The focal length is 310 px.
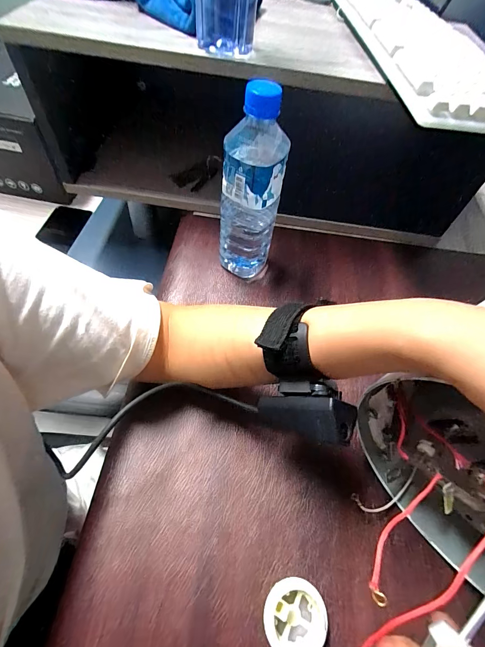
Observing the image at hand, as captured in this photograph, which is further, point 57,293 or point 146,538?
point 146,538

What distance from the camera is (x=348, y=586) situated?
0.260 metres

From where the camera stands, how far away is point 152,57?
336 mm

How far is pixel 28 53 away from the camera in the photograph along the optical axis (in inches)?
13.68

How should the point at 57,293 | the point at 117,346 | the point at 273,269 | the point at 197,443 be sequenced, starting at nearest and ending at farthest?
the point at 57,293
the point at 117,346
the point at 197,443
the point at 273,269

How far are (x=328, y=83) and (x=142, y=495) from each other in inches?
18.29

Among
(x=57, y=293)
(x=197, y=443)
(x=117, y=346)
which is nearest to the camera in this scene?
(x=57, y=293)

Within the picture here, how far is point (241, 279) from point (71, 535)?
38.6cm

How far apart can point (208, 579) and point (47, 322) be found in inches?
9.44

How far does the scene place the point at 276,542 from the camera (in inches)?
10.81

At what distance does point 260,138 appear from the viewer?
316 millimetres

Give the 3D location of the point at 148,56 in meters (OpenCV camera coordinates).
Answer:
(-0.101, -0.287, 0.334)

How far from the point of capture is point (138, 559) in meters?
0.261

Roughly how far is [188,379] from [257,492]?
127mm

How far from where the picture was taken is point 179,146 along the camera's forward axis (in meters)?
0.489

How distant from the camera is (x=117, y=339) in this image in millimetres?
247

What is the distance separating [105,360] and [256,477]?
17.8cm

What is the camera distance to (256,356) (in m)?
0.234

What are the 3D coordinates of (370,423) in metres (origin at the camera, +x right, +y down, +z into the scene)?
(0.124, 0.097, 0.302)

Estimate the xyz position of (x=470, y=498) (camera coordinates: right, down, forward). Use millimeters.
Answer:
(165, 127, 225)

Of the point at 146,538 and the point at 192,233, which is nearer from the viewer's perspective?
the point at 146,538

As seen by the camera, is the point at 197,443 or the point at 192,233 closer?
the point at 197,443

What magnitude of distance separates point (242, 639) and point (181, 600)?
5.4 cm
